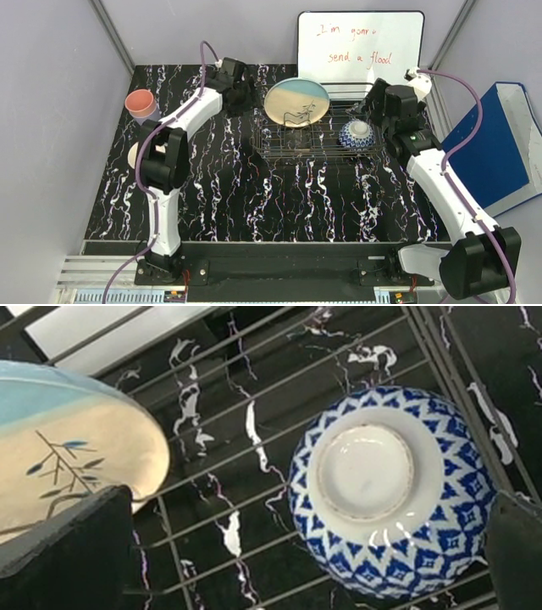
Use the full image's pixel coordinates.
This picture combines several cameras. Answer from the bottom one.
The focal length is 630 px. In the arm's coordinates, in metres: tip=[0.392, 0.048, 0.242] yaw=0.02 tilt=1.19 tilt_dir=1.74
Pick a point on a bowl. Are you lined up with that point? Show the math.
Bowl: at (387, 490)
Going straight down, the gripper lands at: (434, 557)
Error right in the picture ≈ -0.016 m
Error up in the picture ≈ 0.030 m
Picture right, in the arm's axes = (cos(yaw), sin(yaw)) = (cos(0.02), sin(0.02)) = (1.000, 0.020)
Picture up, in the arm's axes = (-sin(yaw), cos(yaw)) = (-0.020, 1.000)
Move = error right × picture right + error up × picture up = -0.016 × (1.000, 0.020) + 0.030 × (-0.020, 1.000) = (-0.017, 0.030) m
New position = tip + move = (0.392, 0.048) + (-0.017, 0.030) = (0.375, 0.078) m
Length of the move = √((-0.017)² + 0.030²) = 0.034 m
Lined up (within 0.02 m)? 0.034 ≥ 0.02, so no
